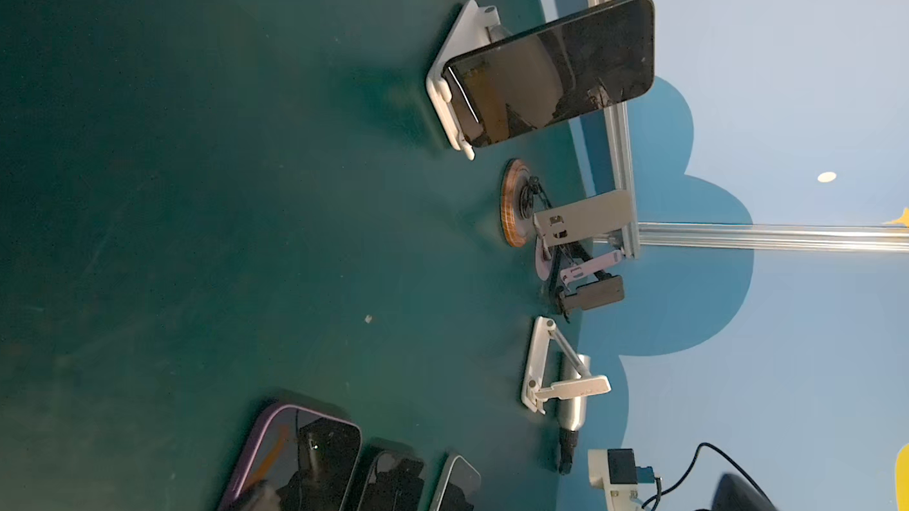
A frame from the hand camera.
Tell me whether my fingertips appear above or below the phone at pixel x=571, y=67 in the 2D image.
below
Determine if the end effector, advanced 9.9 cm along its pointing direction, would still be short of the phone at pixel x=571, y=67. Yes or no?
yes
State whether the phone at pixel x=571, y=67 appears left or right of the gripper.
right
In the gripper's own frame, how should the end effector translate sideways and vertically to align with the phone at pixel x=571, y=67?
right: 5.5 cm, up: 5.8 cm
